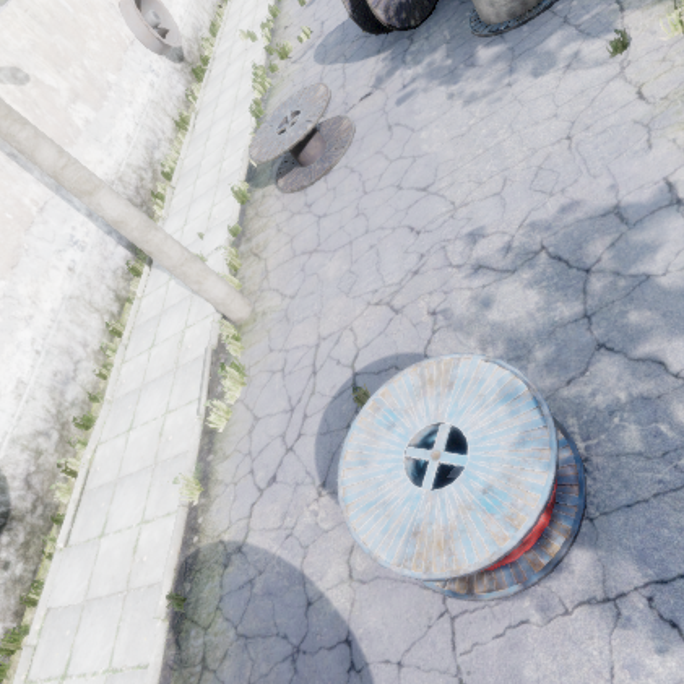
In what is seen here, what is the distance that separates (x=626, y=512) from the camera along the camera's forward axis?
4.27m

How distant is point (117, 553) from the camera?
26.0ft

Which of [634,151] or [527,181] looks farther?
[527,181]

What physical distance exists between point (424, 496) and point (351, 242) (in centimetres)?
521

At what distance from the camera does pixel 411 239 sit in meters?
7.81

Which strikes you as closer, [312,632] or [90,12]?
[312,632]

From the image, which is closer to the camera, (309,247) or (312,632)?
(312,632)

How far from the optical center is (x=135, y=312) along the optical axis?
1230 cm

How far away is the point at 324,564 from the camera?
5673 mm

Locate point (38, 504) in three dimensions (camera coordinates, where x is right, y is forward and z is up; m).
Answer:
(-5.60, 9.42, -3.00)

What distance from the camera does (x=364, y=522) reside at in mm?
4633

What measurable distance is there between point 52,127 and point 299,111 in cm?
705

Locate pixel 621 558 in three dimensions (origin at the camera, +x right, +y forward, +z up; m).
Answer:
(2.24, 4.11, -1.74)

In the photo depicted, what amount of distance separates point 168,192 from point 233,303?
779 centimetres

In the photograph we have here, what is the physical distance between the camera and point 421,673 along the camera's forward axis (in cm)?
449

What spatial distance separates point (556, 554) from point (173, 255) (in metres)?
6.76

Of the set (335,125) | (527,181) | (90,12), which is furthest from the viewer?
(90,12)

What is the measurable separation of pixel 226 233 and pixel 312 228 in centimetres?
291

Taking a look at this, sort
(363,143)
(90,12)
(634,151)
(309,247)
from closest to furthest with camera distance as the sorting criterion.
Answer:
(634,151)
(309,247)
(363,143)
(90,12)

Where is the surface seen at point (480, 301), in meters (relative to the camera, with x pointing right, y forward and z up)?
(1.69, 6.40, 0.49)

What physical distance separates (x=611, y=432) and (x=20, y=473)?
968 cm

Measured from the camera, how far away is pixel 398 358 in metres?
6.68

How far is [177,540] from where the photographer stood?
282 inches
